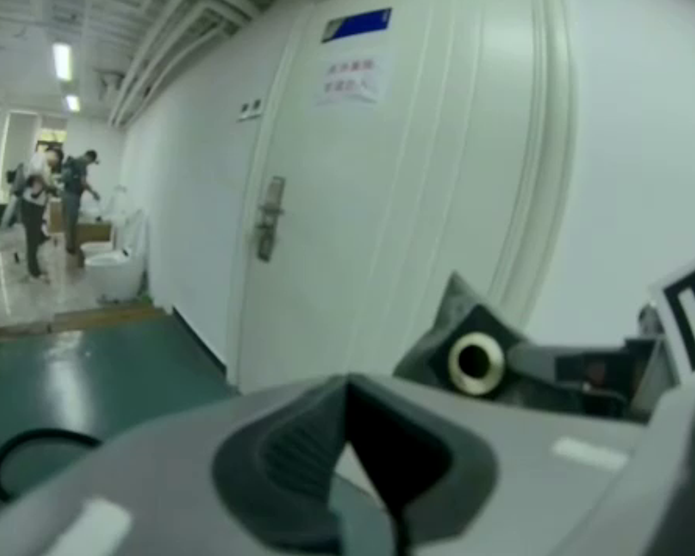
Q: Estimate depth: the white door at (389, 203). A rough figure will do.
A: 629 mm
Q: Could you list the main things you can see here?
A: Door, paper sign, two people, toilets, ceiling lights, gripper
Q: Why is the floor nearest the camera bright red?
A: It isn't red; it's green.
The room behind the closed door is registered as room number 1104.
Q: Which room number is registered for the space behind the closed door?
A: Room 1104
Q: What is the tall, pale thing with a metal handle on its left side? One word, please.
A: Door
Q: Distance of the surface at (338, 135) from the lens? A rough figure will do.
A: 687 mm
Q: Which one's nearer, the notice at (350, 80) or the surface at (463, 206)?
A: The surface at (463, 206)
